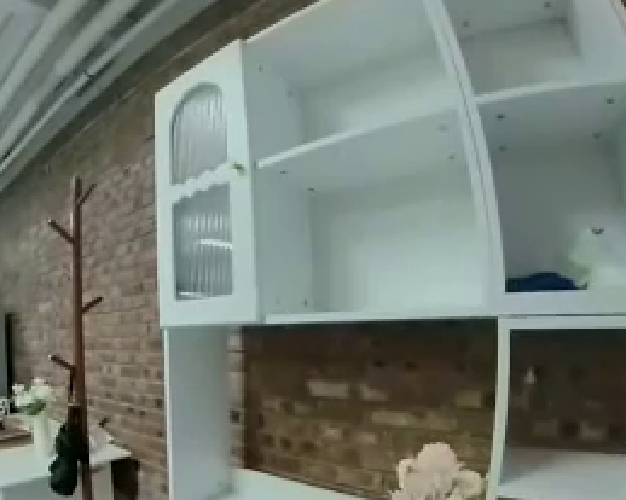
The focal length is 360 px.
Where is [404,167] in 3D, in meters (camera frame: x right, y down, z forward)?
(0.195, -0.174, 0.831)

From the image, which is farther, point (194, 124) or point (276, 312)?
point (194, 124)

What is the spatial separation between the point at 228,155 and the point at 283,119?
214mm

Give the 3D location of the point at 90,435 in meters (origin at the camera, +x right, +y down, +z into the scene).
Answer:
(-0.621, 0.529, 0.823)

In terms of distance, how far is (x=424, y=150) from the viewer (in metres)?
0.760

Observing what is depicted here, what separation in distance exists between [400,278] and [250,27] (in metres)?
1.038

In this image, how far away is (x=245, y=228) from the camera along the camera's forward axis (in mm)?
739

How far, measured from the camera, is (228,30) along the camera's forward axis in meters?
1.341

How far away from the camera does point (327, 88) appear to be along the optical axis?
100.3cm

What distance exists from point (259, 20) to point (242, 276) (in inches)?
40.61

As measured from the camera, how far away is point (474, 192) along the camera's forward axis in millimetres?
595

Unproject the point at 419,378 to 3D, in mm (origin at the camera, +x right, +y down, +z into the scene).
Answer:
(260, 285, 858)

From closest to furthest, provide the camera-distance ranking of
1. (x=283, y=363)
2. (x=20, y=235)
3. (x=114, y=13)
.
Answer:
(x=283, y=363) → (x=114, y=13) → (x=20, y=235)

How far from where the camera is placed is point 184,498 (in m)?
0.768

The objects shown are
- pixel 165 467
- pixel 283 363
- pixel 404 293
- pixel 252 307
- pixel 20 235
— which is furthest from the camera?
pixel 20 235

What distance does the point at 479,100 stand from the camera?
1.972 feet

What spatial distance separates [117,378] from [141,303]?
381 millimetres

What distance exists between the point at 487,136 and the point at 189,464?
0.983m

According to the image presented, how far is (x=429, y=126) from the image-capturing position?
0.673 metres

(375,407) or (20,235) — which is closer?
(375,407)

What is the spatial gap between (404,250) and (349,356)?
0.298 metres

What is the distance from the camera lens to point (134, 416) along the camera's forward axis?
1.271 m

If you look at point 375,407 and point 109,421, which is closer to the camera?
point 375,407
